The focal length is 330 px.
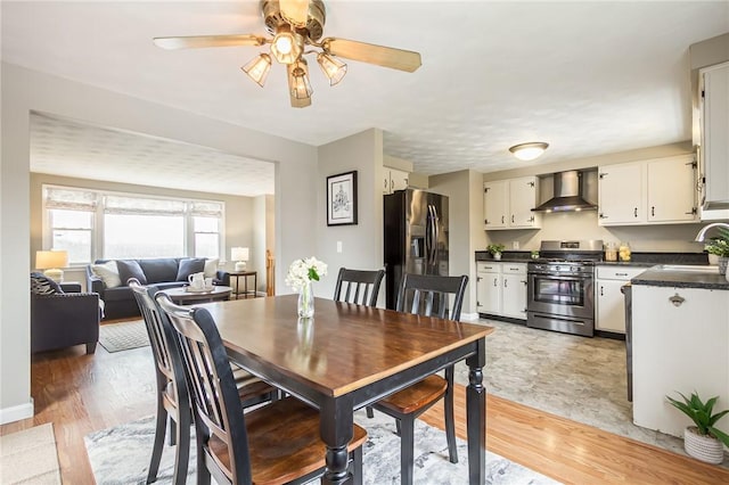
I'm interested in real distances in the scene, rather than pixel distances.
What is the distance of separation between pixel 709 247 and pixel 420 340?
84.8 inches

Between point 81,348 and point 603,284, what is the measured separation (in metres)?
6.14

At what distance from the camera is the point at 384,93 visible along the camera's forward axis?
2.58 m

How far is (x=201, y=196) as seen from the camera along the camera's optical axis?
23.7ft

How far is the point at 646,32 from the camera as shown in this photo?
1846 mm

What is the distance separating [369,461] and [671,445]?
1.72 m

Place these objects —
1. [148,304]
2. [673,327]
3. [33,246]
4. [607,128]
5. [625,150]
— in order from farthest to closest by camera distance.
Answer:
[33,246]
[625,150]
[607,128]
[673,327]
[148,304]

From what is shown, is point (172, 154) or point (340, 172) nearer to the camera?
point (340, 172)

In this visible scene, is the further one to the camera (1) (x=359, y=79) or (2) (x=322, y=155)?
(2) (x=322, y=155)

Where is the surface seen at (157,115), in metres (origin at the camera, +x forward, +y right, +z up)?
(2.74, -1.71, 1.05)

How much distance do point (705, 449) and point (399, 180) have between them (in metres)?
3.33

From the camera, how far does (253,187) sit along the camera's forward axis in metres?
6.77

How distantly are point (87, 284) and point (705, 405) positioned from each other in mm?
7730

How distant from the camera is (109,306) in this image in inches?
201

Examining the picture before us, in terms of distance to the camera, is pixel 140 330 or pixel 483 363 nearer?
pixel 483 363

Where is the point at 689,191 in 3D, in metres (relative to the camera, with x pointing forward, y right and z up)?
(3.74, 3.66, 0.57)

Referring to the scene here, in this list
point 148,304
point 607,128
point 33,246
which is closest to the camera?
point 148,304

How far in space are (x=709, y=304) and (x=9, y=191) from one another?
4.32 metres

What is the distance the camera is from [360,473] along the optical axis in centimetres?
120

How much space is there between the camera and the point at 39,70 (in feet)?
7.36

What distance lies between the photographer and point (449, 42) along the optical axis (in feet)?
6.33

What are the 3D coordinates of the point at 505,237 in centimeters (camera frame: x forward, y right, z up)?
(548, 232, 8)

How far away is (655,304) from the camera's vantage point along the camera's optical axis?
2.03 metres
